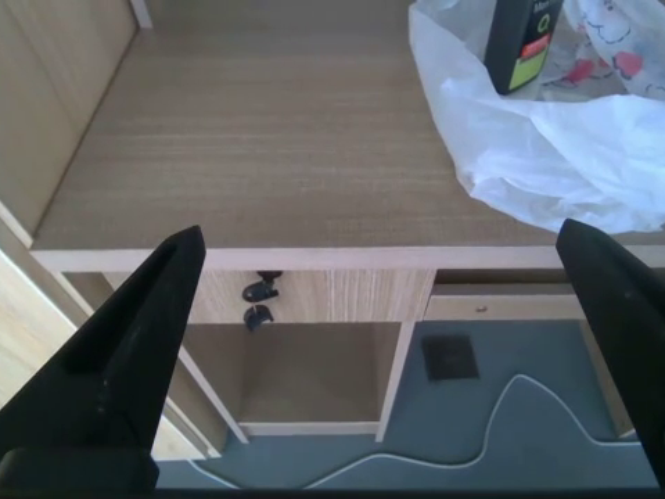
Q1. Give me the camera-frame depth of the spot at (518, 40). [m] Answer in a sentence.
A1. It's about 0.400 m away.

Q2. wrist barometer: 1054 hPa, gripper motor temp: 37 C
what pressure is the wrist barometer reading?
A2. The wrist barometer reads 1054 hPa.

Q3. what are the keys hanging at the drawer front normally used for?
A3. locking and unlocking the drawer

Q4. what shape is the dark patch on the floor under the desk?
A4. roughly square

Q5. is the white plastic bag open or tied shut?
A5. The white plastic bag is open.

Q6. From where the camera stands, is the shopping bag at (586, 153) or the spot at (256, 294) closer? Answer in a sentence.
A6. The shopping bag is closest.

